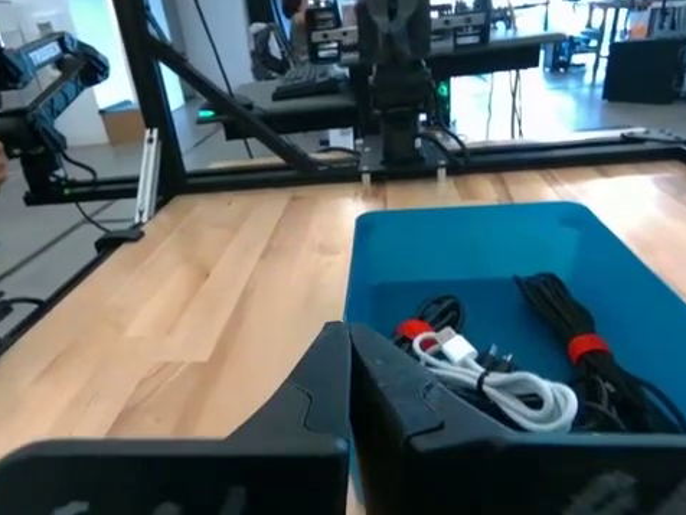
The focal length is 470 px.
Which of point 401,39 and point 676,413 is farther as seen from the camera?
point 401,39

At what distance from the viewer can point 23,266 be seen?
2249mm

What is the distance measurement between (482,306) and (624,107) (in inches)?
158.31

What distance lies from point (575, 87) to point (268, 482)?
5.222 m

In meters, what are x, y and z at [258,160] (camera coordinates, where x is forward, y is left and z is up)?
(0.801, 0.147, 0.167)

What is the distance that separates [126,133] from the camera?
436.7 centimetres

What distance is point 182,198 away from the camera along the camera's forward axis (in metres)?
0.712

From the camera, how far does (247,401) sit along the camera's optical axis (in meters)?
0.313

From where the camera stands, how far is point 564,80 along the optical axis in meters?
4.850

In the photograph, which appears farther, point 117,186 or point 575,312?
point 117,186

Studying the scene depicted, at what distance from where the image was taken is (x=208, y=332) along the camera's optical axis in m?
0.390

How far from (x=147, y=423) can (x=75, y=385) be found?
0.083m

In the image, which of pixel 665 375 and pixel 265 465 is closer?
pixel 265 465

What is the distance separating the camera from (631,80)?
147.01 inches

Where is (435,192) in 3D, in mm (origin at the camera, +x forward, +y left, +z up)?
(633, -121, 86)

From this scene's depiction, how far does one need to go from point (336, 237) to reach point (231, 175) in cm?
29.5

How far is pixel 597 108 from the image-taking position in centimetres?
371.2

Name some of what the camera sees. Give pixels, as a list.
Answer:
- red band (585, 348)
